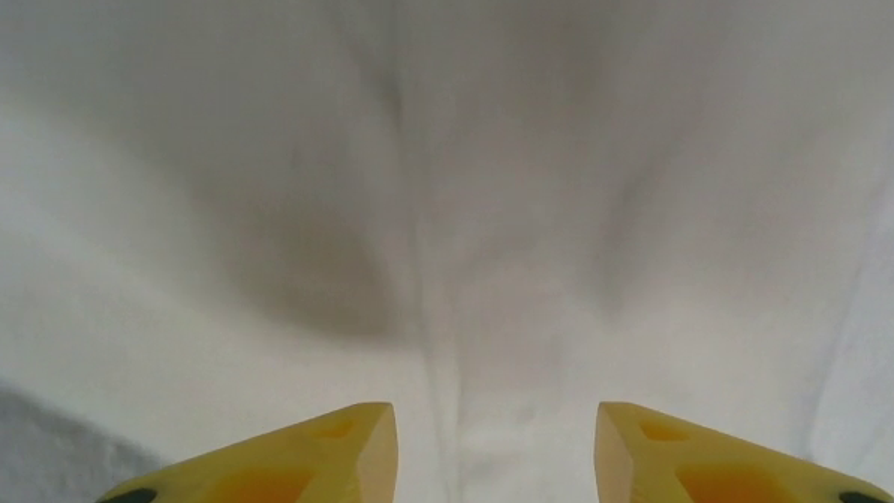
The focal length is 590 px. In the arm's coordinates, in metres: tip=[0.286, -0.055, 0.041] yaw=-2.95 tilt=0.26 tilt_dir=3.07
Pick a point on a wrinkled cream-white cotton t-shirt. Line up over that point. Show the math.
Wrinkled cream-white cotton t-shirt: pixel (490, 144)
Spot straight below the gripper: (459, 322)
Error right in the image ≈ 0.006 m
Error up in the image ≈ 0.037 m
Image right, in the arm's axes = (cos(yaw), sin(yaw)) = (cos(-2.95), sin(-2.95)) = (-0.982, -0.190)
Image up, in the arm's axes = (-sin(yaw), cos(yaw)) = (0.190, -0.982)
Move = error right * image right + error up * image up = 0.006 * (-0.982, -0.190) + 0.037 * (0.190, -0.982) = (0.001, -0.037) m
New position = tip + move = (0.286, -0.055) + (0.001, -0.037) = (0.287, -0.092) m
Distance to move = sqrt(0.001^2 + (-0.037)^2) = 0.037 m
Lined up already (within 0.02 m)? 0.037 >= 0.02, so no
